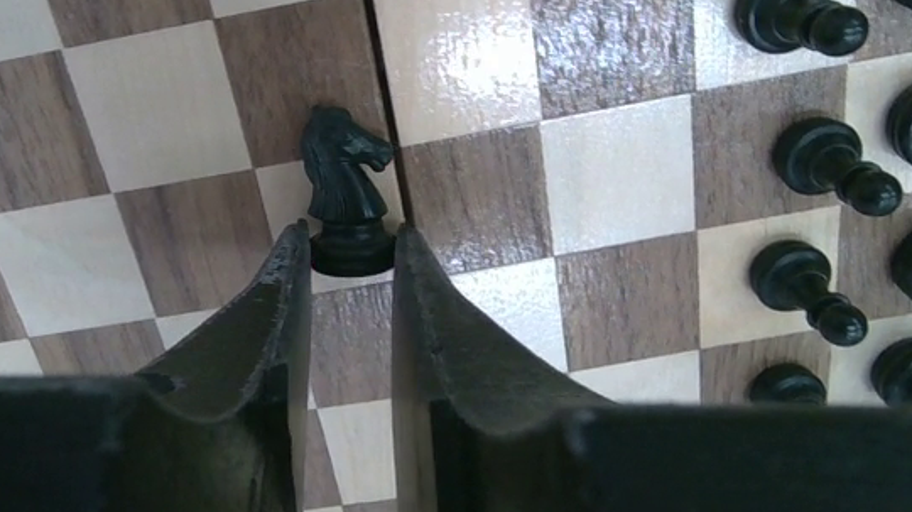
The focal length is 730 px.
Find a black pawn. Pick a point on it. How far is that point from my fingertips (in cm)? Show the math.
Where the fingertips would meet: pixel (355, 241), depth ≈ 14.9 cm
Black pawn: pixel (819, 164), depth ≈ 13.8 cm
Ahead = object depth − fingertip depth = 13.8 − 14.9 = -1.1 cm
Right of the fingertips ≈ 8.8 cm
Down from the fingertips ≈ -1.6 cm
Straight-line distance = √(ahead² + right² + down²) = √((-1.1)² + 8.8² + (-1.6)²) = 9.0 cm
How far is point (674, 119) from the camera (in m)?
0.143
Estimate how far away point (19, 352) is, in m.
0.164
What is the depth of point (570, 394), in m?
0.075
